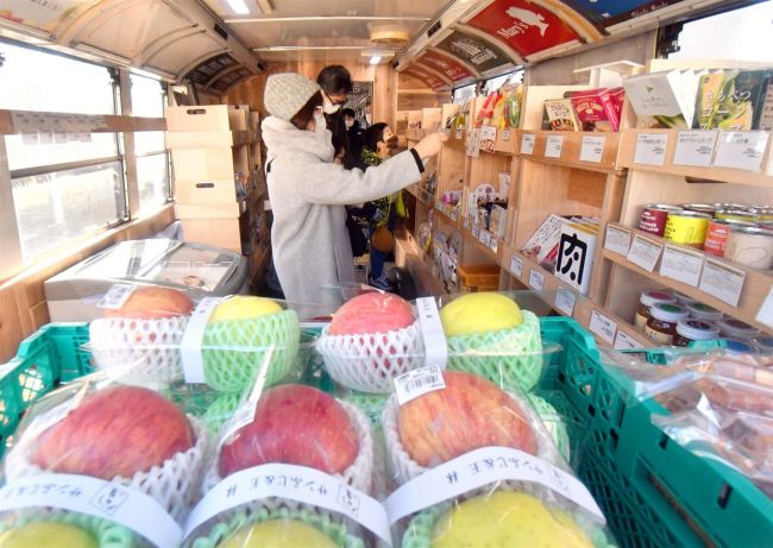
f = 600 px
Q: Compute the depth of the yellow apple at pixel column 479, row 314 in camera coordinates.
A: 20.8 inches
Q: Along whichever side is longest, how long is the yellow apple at pixel column 479, row 314?
A: 2.8 inches
